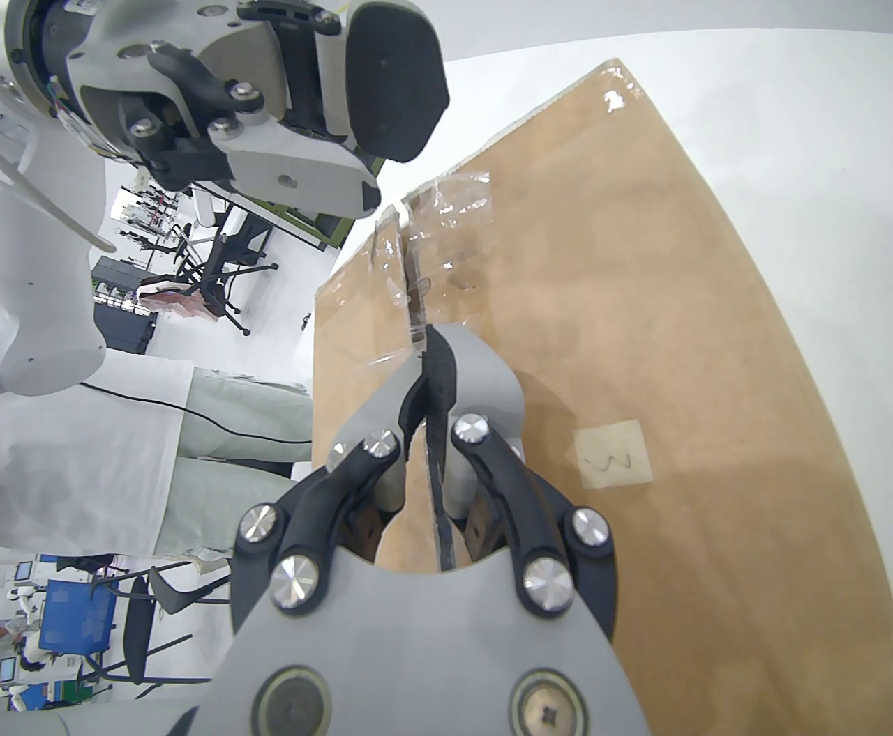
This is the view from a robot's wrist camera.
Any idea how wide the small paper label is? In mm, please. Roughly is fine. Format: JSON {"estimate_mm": 21}
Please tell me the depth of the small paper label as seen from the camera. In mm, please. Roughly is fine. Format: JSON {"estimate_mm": 100}
